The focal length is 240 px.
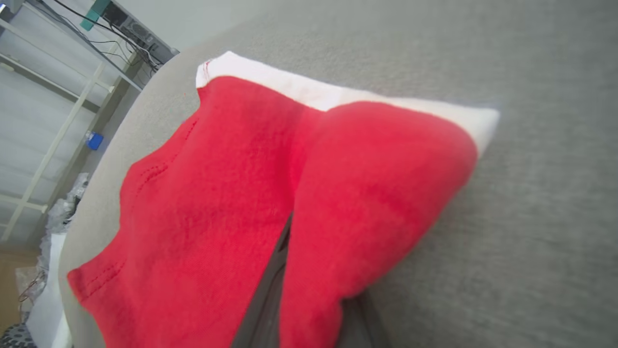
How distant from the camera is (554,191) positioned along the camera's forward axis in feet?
0.228

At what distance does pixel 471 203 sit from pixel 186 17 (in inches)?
37.93

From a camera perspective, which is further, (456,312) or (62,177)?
(62,177)

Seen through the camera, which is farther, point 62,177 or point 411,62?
point 62,177

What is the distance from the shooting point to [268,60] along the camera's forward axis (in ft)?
0.707

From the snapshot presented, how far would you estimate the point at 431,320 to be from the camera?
0.246 feet

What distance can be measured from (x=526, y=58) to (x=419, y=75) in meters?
0.041

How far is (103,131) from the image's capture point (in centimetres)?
172.1

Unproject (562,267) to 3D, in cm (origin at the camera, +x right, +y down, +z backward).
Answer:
(7.1, 2.1, -6.2)

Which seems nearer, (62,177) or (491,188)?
(491,188)

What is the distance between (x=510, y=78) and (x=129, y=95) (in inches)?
89.49

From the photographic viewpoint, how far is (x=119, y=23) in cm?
117.1

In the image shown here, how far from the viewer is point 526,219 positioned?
7.1 cm

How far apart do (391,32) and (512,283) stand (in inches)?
5.56

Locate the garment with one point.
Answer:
(217,193)

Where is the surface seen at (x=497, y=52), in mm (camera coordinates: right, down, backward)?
(81, -60, -98)

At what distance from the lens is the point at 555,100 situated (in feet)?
0.257

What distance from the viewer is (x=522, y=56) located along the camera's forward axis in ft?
0.298
